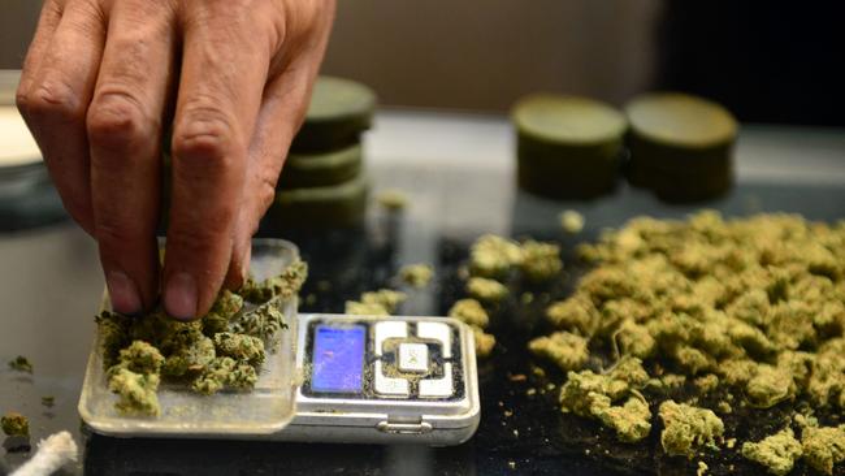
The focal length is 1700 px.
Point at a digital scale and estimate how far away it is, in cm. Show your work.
Location: (321, 380)
Edge pixels: (79, 399), (473, 372)
Span in the image = sqrt((473 - 79)^2 + (399 - 372)^2) = 395 px
Physical span ≈ 13.2 cm
Distance from the camera = focal length * physical span / span in the image = 1700 * 13.2 / 395 = 56.8 cm
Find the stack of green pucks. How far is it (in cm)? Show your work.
Location: (326, 160)
Edge pixels: (308, 225), (350, 81)
Span in the image = sqrt((350 - 308)^2 + (225 - 81)^2) = 150 px
Physical span ≈ 6.2 cm
Distance from the camera = focal length * physical span / span in the image = 1700 * 6.2 / 150 = 70.3 cm
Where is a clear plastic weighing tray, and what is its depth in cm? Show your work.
Location: (222, 403)
Edge pixels: (98, 432), (295, 333)
Span in the image = sqrt((295 - 98)^2 + (432 - 333)^2) = 220 px
Physical span ≈ 7.2 cm
Distance from the camera = focal length * physical span / span in the image = 1700 * 7.2 / 220 = 55.6 cm
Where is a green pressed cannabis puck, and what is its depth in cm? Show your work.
Location: (567, 146)
Edge pixels: (514, 124), (619, 165)
Span in the image = sqrt((619 - 514)^2 + (165 - 124)^2) = 113 px
Physical span ≈ 4.9 cm
Distance from the camera = focal length * physical span / span in the image = 1700 * 4.9 / 113 = 73.7 cm
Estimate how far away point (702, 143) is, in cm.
73.9
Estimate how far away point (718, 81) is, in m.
0.831
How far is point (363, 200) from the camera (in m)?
0.720
